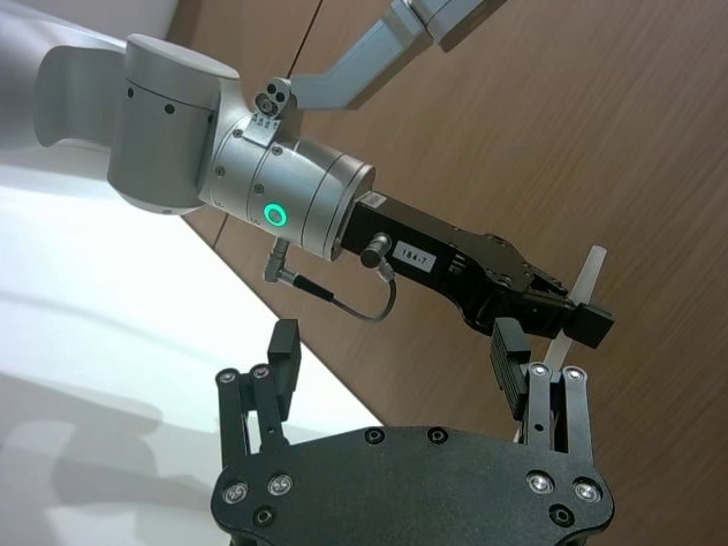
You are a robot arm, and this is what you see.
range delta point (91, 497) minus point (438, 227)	8.1 cm.
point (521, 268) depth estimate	24.2 cm.
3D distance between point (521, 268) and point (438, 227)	5.0 cm.
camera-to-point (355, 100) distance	22.9 cm.
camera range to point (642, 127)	41.0 cm.
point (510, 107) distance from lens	48.1 cm.
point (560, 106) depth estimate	45.2 cm.
